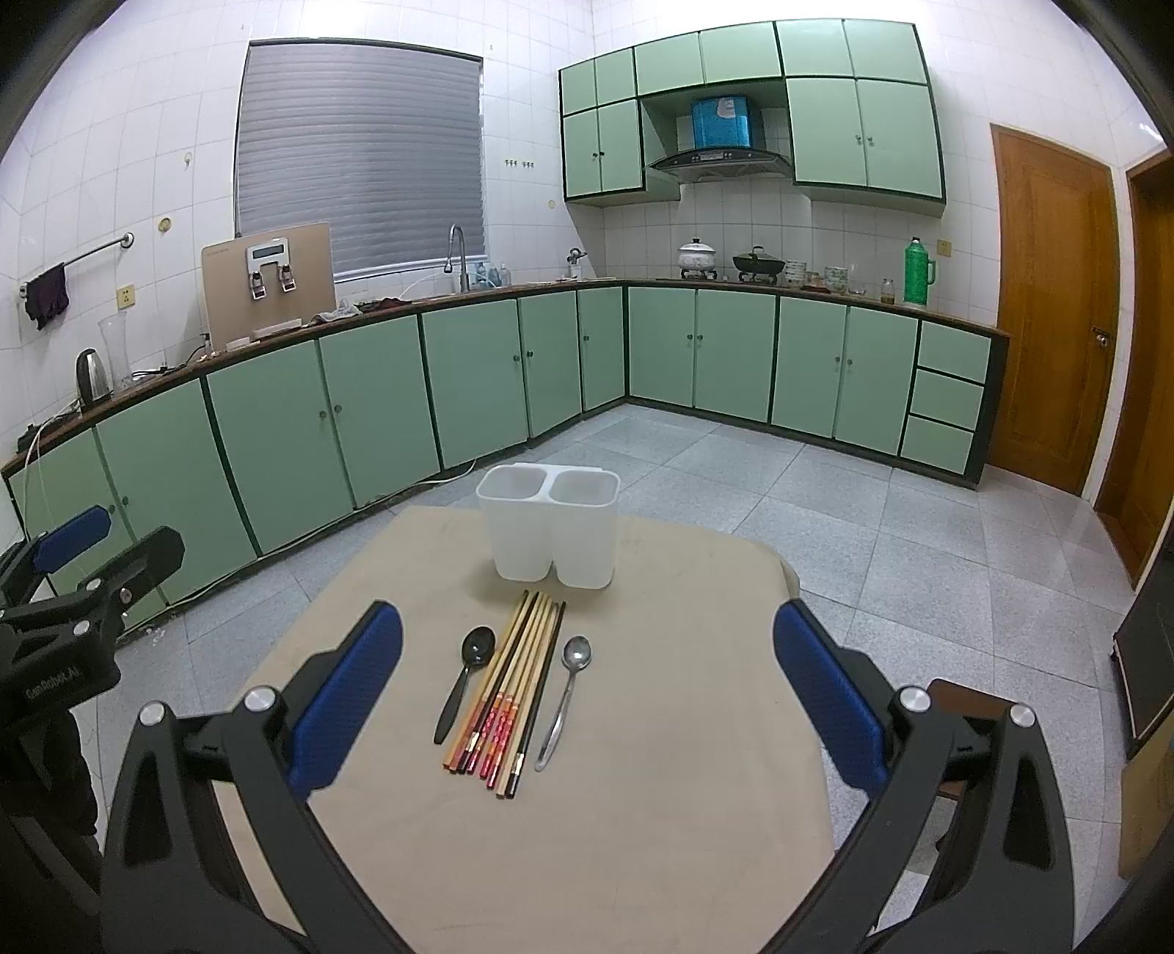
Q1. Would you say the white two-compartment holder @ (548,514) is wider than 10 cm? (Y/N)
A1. Y

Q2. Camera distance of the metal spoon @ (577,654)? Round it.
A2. approx. 42 cm

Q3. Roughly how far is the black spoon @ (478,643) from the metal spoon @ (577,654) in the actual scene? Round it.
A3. approx. 10 cm

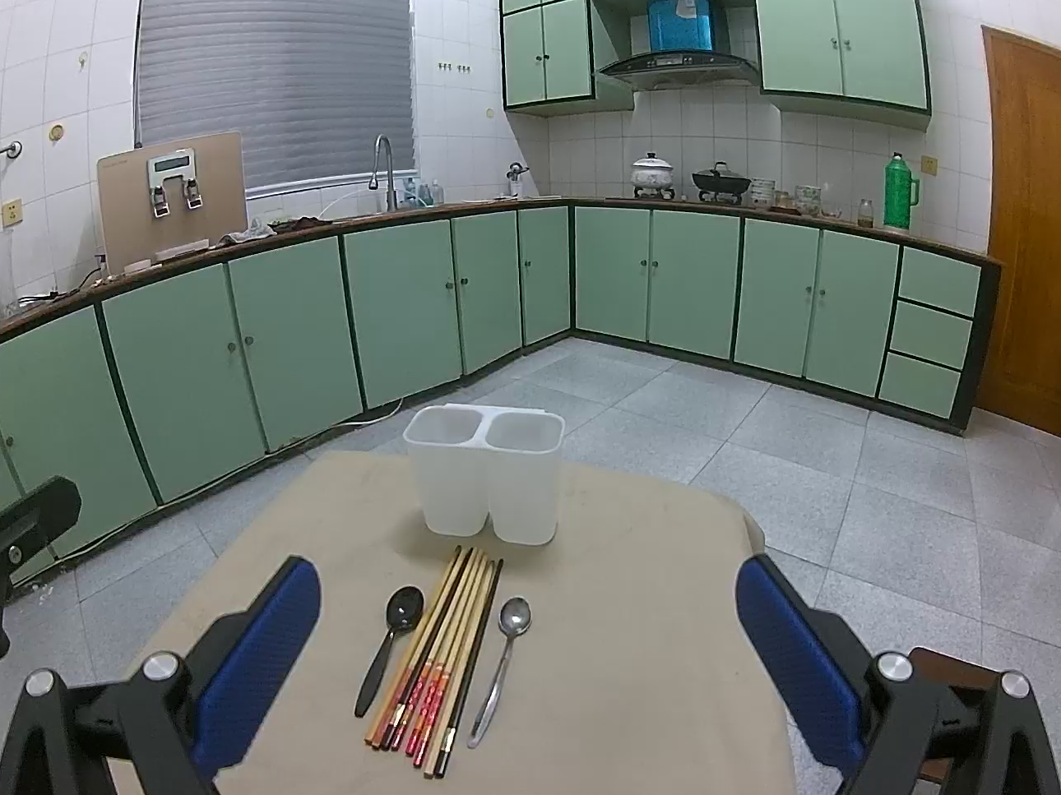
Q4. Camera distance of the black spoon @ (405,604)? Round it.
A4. approx. 43 cm

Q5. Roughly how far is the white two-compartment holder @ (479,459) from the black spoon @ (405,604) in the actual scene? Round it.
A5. approx. 15 cm

